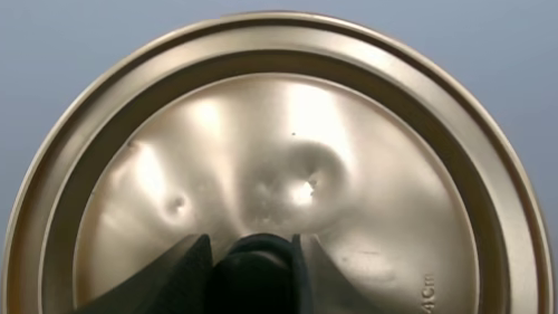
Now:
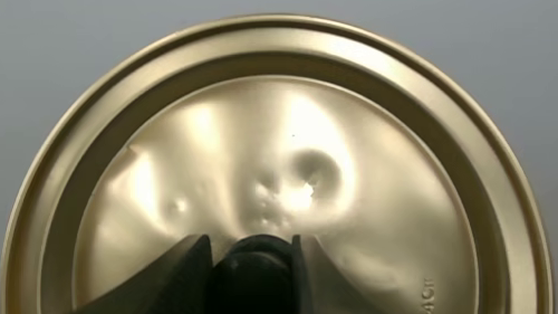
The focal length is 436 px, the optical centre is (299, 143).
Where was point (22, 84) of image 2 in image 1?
[40, 121]
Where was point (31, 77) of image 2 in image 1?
[50, 115]
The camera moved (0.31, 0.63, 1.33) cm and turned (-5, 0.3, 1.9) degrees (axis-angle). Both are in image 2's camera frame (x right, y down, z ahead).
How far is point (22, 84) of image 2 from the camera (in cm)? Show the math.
In image 1: (40, 121)
Lens distortion: small
Without the rotation = (40, 121) rotated by (5, -0.3, -1.9) degrees = (34, 91)
Shift in x = 34 - 22 = 12 px
Pixels from centre = 34 - 299 = -265 px
Depth = (focal length · move right - pixels from centre · move ahead) / shift = (436 · 0.31 - (-265) · 1.33) / 12 = (135.16 - (-352.45)) / 12 = 487.61 / 12 = 40.6 cm
